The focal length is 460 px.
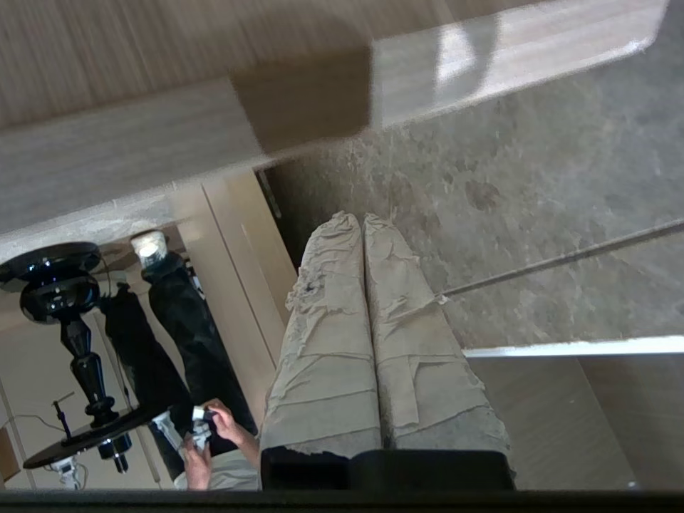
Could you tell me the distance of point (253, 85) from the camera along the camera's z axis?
0.087 meters

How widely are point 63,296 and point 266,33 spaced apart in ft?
4.524

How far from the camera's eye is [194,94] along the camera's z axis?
83 mm

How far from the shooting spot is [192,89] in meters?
0.082

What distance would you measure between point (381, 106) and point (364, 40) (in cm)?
1.6

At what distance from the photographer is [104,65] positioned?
0.080 meters

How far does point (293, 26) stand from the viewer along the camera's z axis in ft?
0.293

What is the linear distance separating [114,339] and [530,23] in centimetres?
166.1

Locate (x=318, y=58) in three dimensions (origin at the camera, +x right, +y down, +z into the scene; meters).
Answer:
(-0.005, -0.039, 0.090)

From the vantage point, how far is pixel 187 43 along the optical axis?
0.274 feet

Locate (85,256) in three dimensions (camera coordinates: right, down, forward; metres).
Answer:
(-0.740, 0.002, 1.288)

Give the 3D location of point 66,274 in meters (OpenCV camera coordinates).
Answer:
(-0.768, 0.051, 1.242)

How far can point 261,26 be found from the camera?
88 mm

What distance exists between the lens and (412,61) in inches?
3.97

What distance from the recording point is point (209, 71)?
0.274ft

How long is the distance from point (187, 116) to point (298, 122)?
0.023 m
